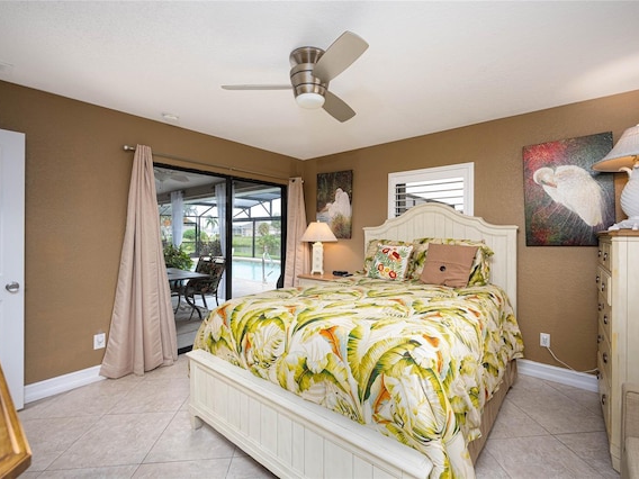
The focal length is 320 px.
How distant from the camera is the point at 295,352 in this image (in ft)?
5.01

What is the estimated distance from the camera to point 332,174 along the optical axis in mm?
4394

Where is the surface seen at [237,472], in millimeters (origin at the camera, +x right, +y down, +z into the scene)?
(-437, 1265, 1739)

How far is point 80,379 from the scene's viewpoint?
2824 mm

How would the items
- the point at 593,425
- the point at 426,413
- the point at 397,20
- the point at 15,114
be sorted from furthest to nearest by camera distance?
the point at 15,114
the point at 593,425
the point at 397,20
the point at 426,413

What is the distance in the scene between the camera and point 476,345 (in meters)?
1.60

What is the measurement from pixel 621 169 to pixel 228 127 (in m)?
3.50

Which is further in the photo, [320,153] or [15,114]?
[320,153]

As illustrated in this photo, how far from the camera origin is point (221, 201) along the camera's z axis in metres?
3.93

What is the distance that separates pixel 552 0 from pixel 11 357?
405 cm

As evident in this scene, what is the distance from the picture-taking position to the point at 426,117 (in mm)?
3025

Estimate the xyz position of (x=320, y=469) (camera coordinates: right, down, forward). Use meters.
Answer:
(0.01, 1.03, 1.41)

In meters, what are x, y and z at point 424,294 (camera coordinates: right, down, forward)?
(0.75, 0.39, 2.20)

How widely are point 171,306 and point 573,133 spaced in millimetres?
4073

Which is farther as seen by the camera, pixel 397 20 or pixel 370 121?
pixel 370 121

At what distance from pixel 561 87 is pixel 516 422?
8.20 ft

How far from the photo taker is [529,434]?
77.4 inches

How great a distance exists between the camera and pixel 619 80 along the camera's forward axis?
88.0 inches

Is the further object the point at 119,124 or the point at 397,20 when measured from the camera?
the point at 119,124

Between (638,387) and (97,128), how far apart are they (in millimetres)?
4052

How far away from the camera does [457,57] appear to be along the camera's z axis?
6.64ft

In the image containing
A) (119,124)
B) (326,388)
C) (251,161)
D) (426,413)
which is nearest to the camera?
(426,413)

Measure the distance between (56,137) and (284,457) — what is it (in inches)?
118
